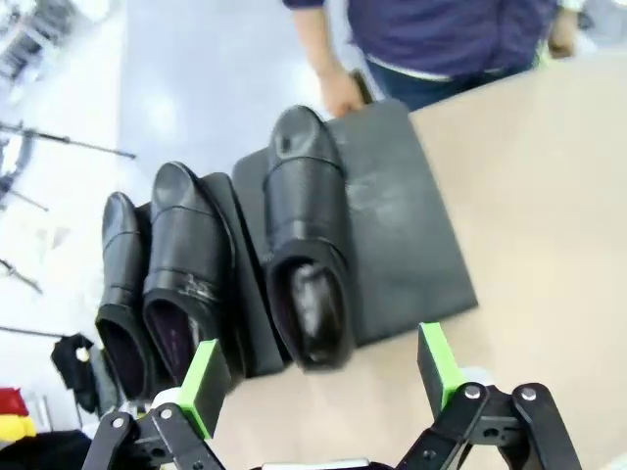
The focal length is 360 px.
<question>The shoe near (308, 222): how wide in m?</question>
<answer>0.075</answer>
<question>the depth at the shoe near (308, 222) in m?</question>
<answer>0.301</answer>
